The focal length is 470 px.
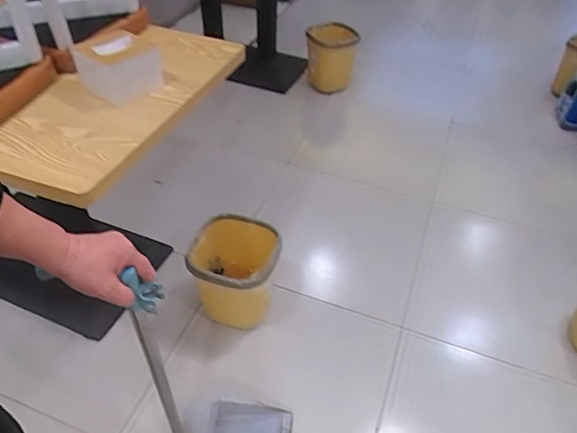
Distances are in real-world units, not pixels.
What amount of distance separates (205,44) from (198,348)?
816 millimetres

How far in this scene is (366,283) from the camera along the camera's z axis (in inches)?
83.34

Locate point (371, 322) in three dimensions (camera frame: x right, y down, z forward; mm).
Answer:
(246, 315, 1396)

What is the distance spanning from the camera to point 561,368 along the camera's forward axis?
1307 millimetres

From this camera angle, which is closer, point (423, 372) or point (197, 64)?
point (197, 64)

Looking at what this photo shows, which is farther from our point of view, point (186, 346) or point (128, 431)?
point (186, 346)

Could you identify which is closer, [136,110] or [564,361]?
[136,110]

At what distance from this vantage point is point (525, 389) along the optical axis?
1234mm

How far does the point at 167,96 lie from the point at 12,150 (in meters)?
0.30

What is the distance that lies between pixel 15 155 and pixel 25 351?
67.9 centimetres

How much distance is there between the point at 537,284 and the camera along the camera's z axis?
187.5 centimetres

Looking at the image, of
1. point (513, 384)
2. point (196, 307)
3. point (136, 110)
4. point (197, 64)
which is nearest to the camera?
point (136, 110)

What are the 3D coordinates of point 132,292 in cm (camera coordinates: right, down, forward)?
(-18.1, 8.8, 54.3)

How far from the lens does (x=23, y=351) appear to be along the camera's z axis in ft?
4.06

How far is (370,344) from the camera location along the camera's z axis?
1.35 metres

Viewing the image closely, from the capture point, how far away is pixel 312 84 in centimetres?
241.3

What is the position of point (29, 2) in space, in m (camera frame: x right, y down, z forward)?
(-0.508, -0.418, 0.918)

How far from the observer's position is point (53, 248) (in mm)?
479

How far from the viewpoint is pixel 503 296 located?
1.96 m

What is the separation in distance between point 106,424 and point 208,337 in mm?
336

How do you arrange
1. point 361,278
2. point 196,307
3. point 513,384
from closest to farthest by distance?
point 513,384, point 196,307, point 361,278

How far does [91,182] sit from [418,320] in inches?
67.42

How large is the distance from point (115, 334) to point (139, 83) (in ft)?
2.24
